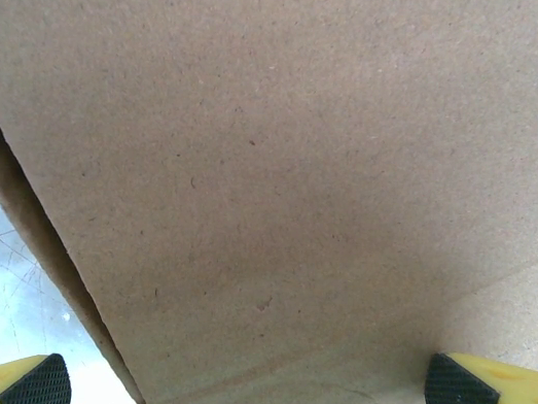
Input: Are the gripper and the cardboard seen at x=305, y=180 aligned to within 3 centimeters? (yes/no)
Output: no
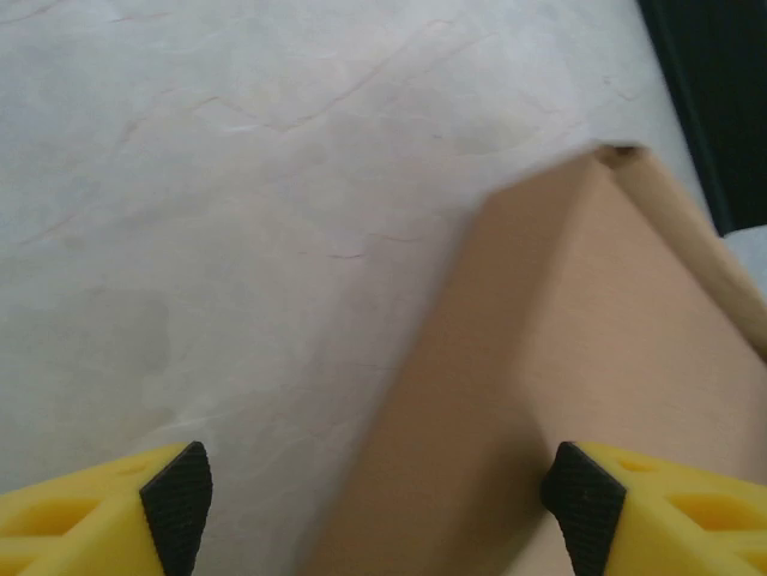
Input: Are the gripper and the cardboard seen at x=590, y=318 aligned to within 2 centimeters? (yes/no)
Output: no
